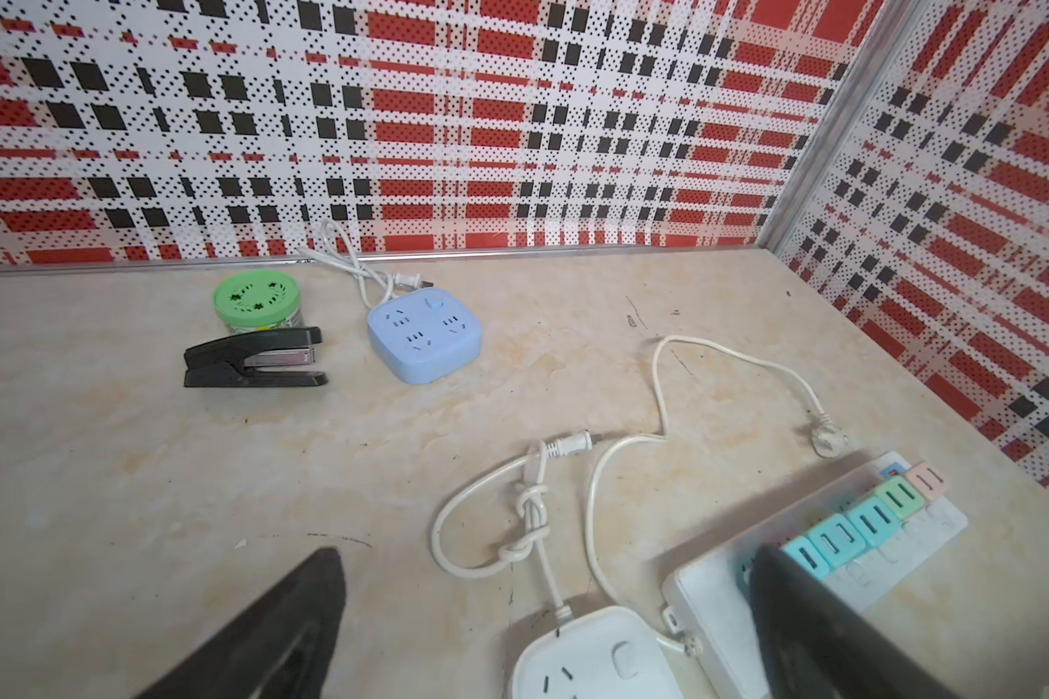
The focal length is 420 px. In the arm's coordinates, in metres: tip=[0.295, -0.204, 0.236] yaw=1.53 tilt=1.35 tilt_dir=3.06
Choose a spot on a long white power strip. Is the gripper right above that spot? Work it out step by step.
Long white power strip: pixel (704, 590)
Where the gripper would land: below the picture
Error right in the picture ≈ 0.148 m
Error up in the picture ≈ 0.079 m
Picture right, in the arm's axes = (cos(yaw), sin(yaw)) = (cos(1.53), sin(1.53)) = (0.041, 0.999)
Picture up, in the arm's axes = (-sin(yaw), cos(yaw)) = (-0.999, 0.041)
Move = error right × picture right + error up × picture up = 0.148 × (0.041, 0.999) + 0.079 × (-0.999, 0.041) = (-0.073, 0.151) m
New position = tip + move = (0.295, -0.204) + (-0.073, 0.151) = (0.222, -0.053) m
Distance to move = √((-0.073)² + 0.151²) = 0.168 m
Lined up (within 0.02 m)? 0.168 ≥ 0.02, so no
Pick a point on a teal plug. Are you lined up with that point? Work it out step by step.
Teal plug: pixel (872, 518)
Where the gripper would land: below the picture
Error right in the picture ≈ 0.271 m
Error up in the picture ≈ 0.113 m
Picture right, in the arm's axes = (cos(yaw), sin(yaw)) = (cos(1.53), sin(1.53)) = (0.041, 0.999)
Picture up, in the arm's axes = (-sin(yaw), cos(yaw)) = (-0.999, 0.041)
Move = error right × picture right + error up × picture up = 0.271 × (0.041, 0.999) + 0.113 × (-0.999, 0.041) = (-0.102, 0.275) m
New position = tip + move = (0.295, -0.204) + (-0.102, 0.275) = (0.193, 0.071) m
Distance to move = √((-0.102)² + 0.275²) = 0.293 m
Lined up (within 0.02 m)? 0.293 ≥ 0.02, so no
